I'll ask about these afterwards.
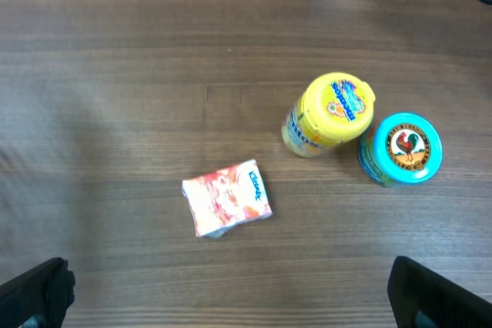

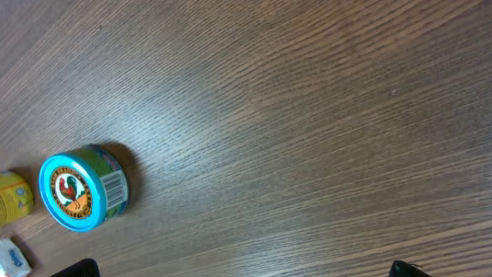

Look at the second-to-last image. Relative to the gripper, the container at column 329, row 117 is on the right.
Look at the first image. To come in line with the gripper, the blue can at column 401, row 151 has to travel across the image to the left.
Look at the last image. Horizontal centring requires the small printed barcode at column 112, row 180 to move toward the right.
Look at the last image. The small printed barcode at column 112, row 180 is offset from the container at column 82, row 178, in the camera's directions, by 2.2 centimeters right, 0.2 centimeters down and 0.8 centimeters forward.
